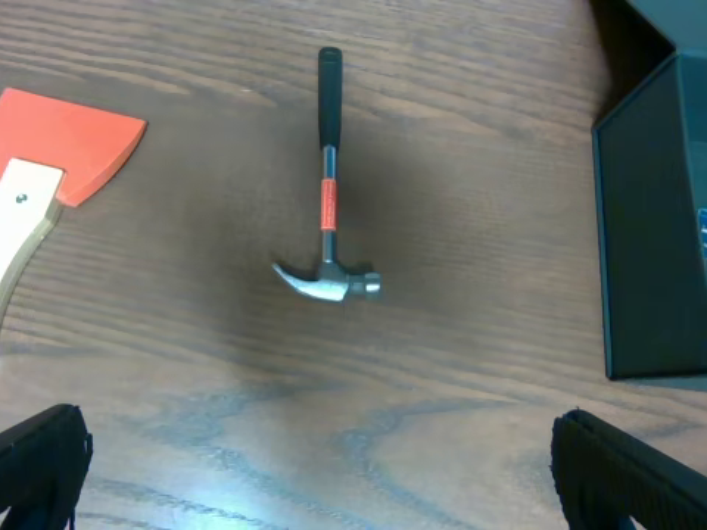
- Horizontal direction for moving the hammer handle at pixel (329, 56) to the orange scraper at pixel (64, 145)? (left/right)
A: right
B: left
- B
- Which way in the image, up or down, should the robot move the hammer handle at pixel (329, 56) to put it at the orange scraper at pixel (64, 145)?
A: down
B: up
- A
